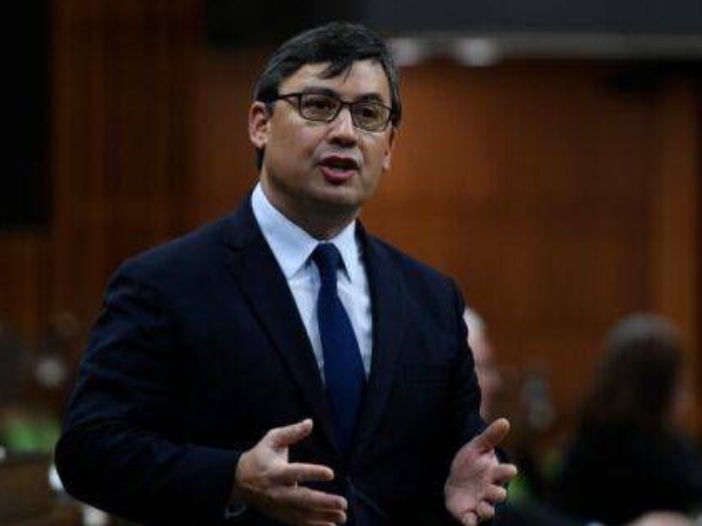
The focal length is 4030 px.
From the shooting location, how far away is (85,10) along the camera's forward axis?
81.1 feet

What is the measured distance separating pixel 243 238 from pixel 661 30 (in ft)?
48.0

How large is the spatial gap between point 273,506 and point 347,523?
1.46ft

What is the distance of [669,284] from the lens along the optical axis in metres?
25.3

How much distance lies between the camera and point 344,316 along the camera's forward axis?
5090 mm

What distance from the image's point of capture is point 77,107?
24818 mm

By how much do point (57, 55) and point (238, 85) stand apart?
51.5 inches

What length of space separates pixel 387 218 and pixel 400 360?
20103mm

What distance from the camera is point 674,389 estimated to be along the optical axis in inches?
416

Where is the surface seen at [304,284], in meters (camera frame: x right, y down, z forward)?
(-0.06, 0.03, 5.14)

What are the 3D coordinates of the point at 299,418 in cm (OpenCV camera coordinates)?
(-6, 19, 490)

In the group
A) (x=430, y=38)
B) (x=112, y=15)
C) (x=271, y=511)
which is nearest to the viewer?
(x=271, y=511)

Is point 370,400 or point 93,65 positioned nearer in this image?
point 370,400

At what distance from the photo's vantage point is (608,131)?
998 inches

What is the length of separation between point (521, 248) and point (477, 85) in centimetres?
119

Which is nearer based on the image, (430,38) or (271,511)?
(271,511)

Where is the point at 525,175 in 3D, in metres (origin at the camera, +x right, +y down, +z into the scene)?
(1.10, -0.56, 25.51)

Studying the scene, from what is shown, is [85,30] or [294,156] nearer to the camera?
[294,156]

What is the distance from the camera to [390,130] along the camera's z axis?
5192 mm

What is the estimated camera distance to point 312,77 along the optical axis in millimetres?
4977

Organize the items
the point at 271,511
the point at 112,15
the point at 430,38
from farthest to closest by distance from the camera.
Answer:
the point at 112,15, the point at 430,38, the point at 271,511

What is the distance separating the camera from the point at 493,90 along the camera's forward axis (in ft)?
82.6

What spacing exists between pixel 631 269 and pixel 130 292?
20.7 metres
